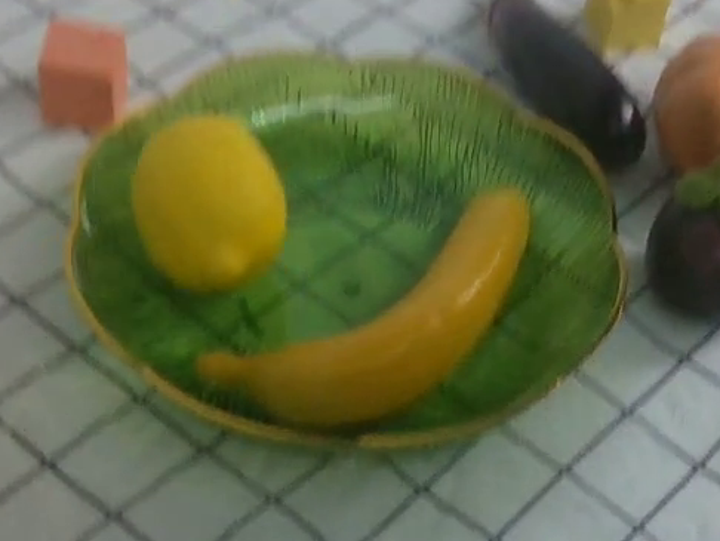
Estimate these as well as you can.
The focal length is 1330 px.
- Between the banana and the lemon, which would max() with key set to pixel x return, the banana or the lemon?
(A) the lemon (B) the banana
- B
- If this image had been mistakenly mirrored left-to-right, on which side of the lemon would the orange cube near (85, 49) appear, right or left?
(A) right (B) left
- A
- Sorting the banana and the lemon by pixel row counted from the top, smallest first, which ends up first in the list: the lemon or the banana?
(A) the lemon (B) the banana
- A
- To make the orange cube near (85, 49)'s bounding box enclose the banana as well, do you extend it on the left or right side?
(A) right (B) left
- A
